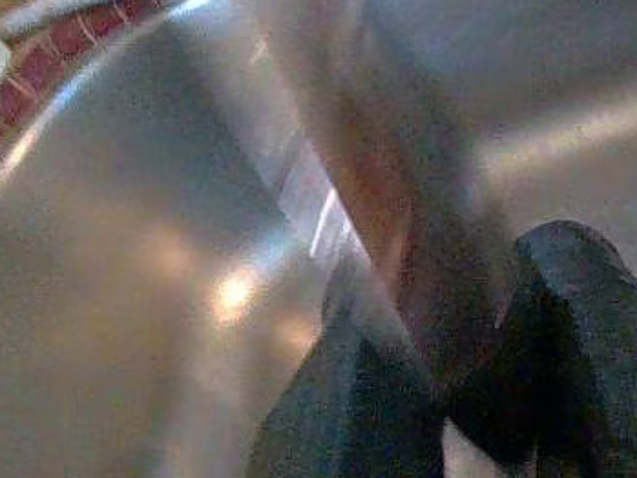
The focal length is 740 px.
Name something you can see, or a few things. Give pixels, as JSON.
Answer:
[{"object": "utensil", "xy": [353, 157]}]

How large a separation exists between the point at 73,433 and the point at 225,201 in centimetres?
11.5

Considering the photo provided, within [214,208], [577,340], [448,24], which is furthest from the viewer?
[214,208]

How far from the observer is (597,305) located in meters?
0.07

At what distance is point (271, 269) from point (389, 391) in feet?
0.98

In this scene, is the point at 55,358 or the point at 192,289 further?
the point at 192,289

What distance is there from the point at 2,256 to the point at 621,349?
0.29 m

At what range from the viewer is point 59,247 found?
0.32 meters

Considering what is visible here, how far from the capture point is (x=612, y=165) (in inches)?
11.22

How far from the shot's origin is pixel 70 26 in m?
0.31

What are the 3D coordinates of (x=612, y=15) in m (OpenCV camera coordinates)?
(0.104, -0.079, 0.246)

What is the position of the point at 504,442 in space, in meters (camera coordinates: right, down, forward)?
(0.019, 0.020, 0.073)

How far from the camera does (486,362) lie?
0.07 m

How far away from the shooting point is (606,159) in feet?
0.94

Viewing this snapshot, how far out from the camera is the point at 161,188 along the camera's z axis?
0.34 m

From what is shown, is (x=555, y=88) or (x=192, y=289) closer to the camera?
(x=555, y=88)

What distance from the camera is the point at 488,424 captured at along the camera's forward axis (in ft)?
0.23

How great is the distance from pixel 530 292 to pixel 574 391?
1.3 cm
